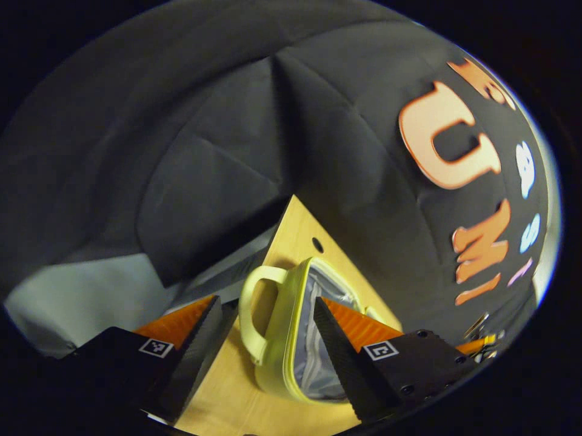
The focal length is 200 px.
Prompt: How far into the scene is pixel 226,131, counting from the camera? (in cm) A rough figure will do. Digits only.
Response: 46

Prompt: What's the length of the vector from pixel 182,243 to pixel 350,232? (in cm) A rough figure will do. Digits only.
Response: 63

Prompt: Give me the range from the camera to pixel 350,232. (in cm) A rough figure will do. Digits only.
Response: 68

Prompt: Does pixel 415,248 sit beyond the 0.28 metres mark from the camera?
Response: yes

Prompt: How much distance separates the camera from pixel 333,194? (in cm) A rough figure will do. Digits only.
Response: 61

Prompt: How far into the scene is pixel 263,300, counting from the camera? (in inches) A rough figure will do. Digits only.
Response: 9

